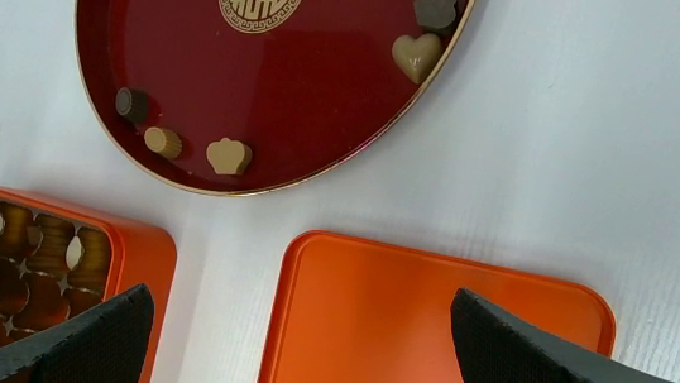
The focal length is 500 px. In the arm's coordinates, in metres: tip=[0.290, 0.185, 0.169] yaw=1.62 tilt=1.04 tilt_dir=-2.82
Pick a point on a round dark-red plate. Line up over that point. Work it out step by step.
Round dark-red plate: at (156, 38)
Spot straight below the gripper: (411, 296)
Gap right in the image ≈ -0.189 m
Gap up in the image ≈ 0.192 m
Image right, in the arm's axes = (cos(yaw), sin(yaw)) = (cos(1.62), sin(1.62)) = (-0.049, 0.999)
Image up, in the arm's axes = (-sin(yaw), cos(yaw)) = (-0.999, -0.049)
Move = gap right * image right + gap up * image up = -0.189 * (-0.049, 0.999) + 0.192 * (-0.999, -0.049) = (-0.183, -0.198) m
Goal = tip + move = (0.290, 0.185) + (-0.183, -0.198) = (0.107, -0.013) m
Length of the move = sqrt((-0.183)^2 + (-0.198)^2) = 0.270 m
Lined up to begin with (within 0.02 m)? 0.270 >= 0.02, so no
